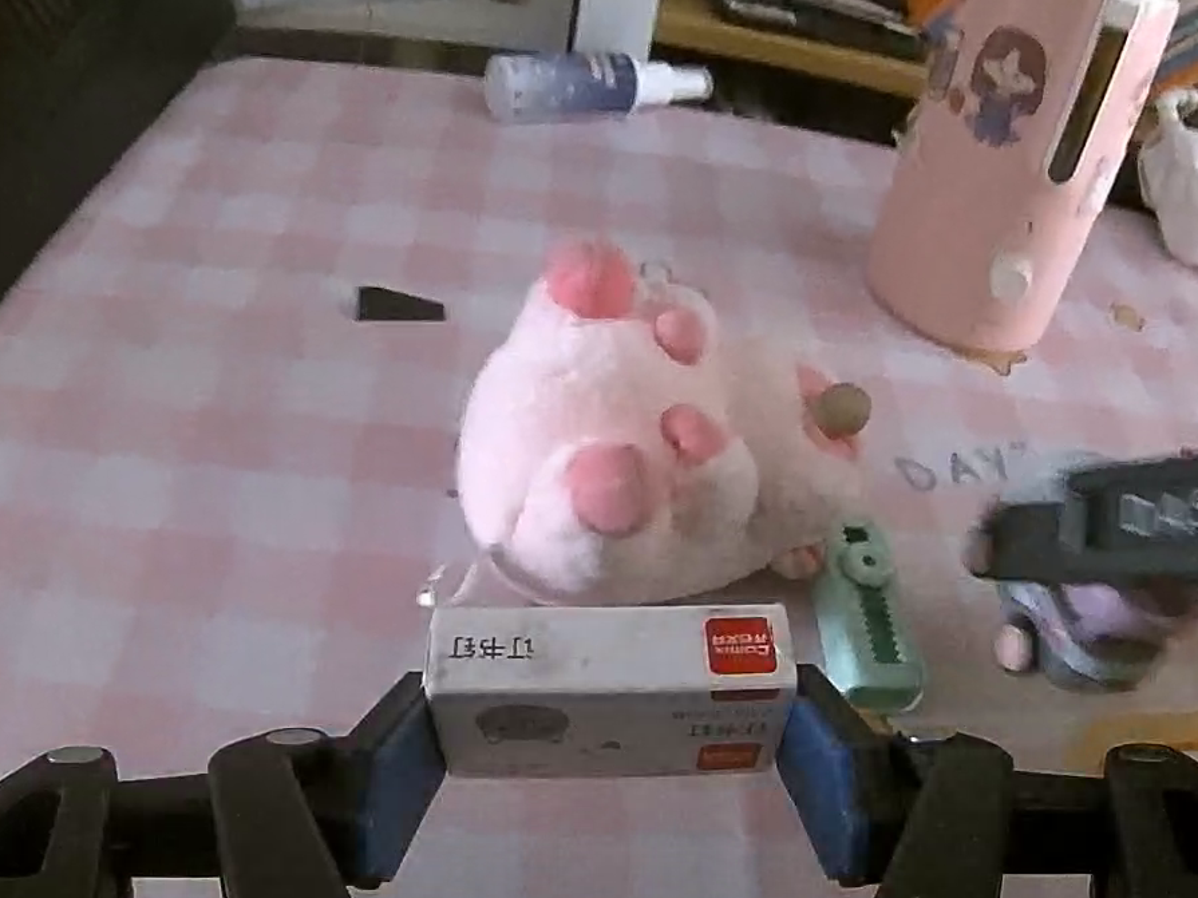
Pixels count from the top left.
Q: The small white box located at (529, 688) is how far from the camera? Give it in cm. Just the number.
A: 12.3
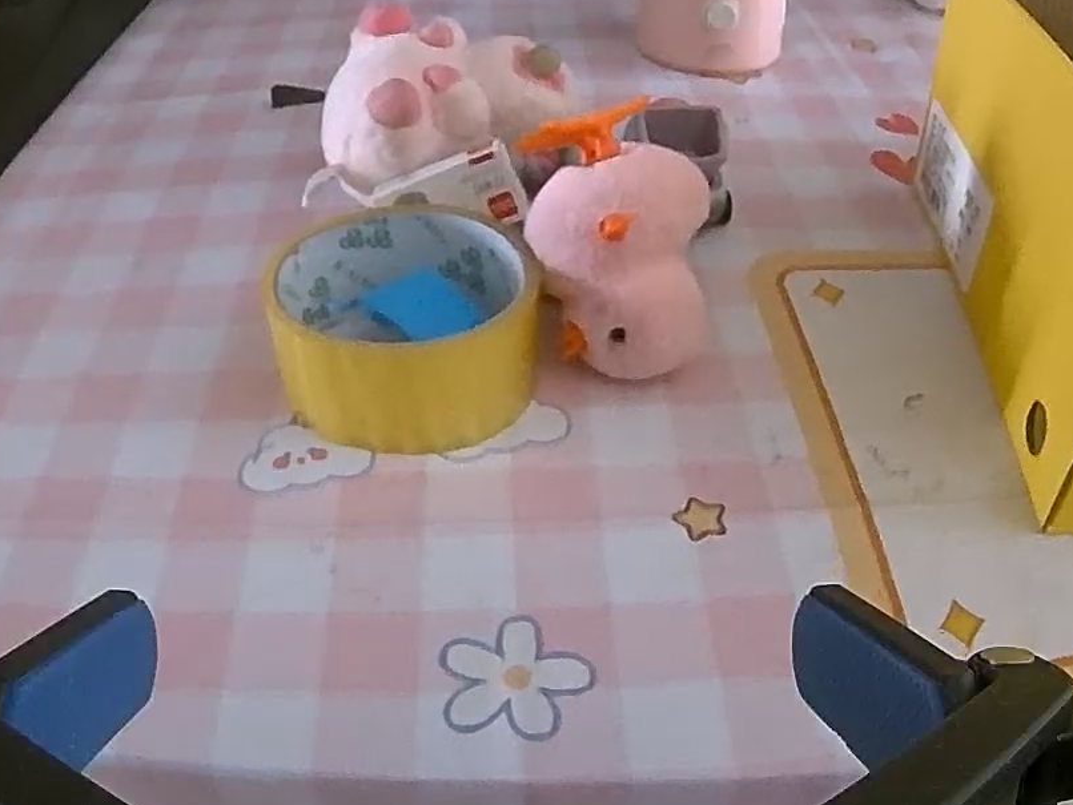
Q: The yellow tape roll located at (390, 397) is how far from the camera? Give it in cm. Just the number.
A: 30.8
